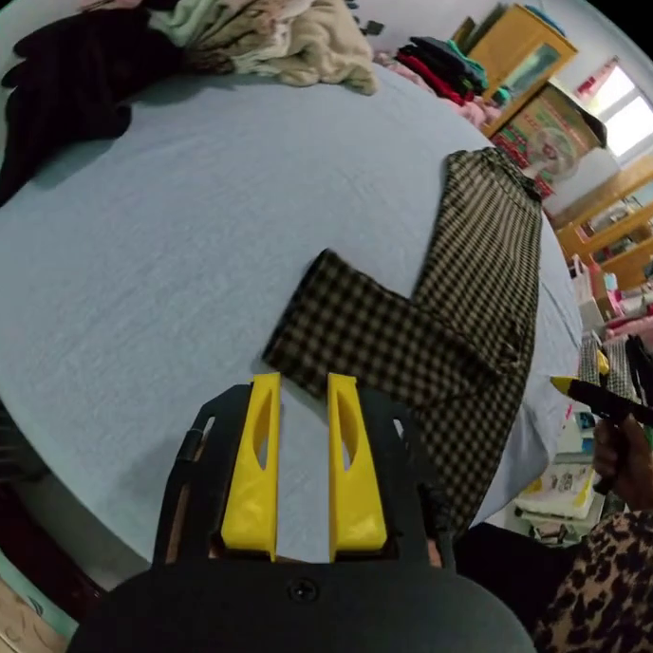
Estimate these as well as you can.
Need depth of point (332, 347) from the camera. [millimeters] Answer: 282 mm
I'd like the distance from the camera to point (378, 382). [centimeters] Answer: 28.5 cm
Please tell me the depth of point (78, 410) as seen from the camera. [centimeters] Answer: 17.9 cm
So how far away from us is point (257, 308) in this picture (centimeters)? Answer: 27.6 cm
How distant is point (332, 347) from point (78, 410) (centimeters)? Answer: 27.0 cm
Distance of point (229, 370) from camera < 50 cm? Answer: yes
